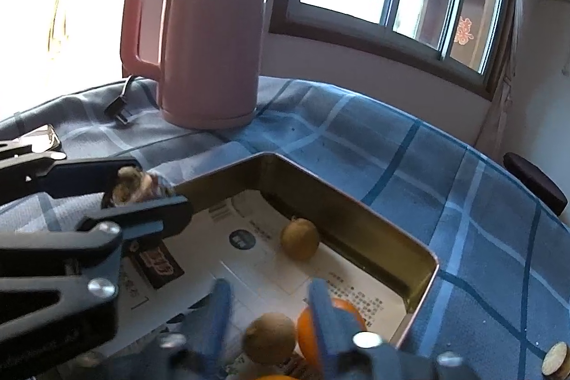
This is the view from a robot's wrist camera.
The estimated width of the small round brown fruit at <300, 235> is three centimetres.
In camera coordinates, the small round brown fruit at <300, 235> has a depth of eighteen centimetres.
